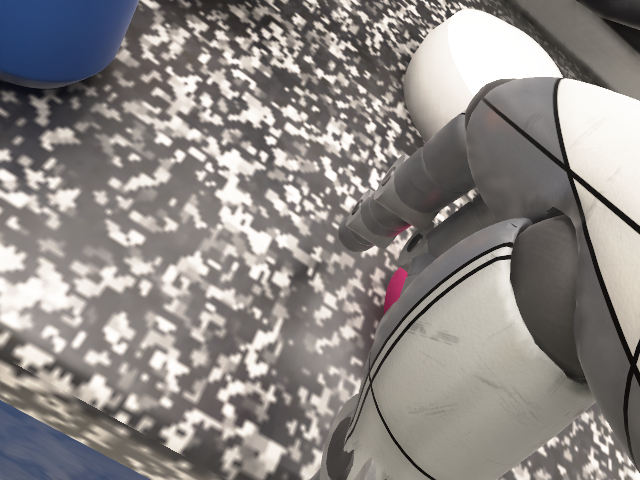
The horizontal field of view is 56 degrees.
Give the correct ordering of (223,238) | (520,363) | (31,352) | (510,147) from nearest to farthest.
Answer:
1. (520,363)
2. (510,147)
3. (31,352)
4. (223,238)

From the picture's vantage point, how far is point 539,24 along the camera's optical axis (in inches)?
17.75

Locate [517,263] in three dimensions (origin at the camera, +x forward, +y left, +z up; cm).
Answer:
(8.7, -2.9, -0.3)

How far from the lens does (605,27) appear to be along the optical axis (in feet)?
1.436

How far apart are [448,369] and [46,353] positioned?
5.00 inches

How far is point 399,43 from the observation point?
1.131 ft

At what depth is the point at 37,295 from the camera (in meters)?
0.174

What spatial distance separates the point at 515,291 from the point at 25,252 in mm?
148

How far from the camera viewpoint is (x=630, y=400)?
0.065m

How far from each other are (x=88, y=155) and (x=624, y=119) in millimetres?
169

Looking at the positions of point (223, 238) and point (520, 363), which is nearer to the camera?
point (520, 363)

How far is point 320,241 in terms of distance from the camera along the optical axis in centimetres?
24.3

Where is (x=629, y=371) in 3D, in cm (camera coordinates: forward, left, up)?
(6.5, -3.4, -1.4)

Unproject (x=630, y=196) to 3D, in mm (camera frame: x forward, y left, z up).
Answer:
(75, -39, 5)

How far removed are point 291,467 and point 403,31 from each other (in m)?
0.260

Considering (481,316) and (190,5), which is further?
(190,5)

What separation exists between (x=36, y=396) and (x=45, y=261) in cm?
4.0

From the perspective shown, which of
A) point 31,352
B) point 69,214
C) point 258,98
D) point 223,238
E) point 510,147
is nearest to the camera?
point 510,147

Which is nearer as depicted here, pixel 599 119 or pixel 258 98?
pixel 599 119

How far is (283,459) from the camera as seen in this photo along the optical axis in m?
0.192

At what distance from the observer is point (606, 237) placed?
74 millimetres

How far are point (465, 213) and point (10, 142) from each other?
14.3cm

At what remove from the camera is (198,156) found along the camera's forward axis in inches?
9.03
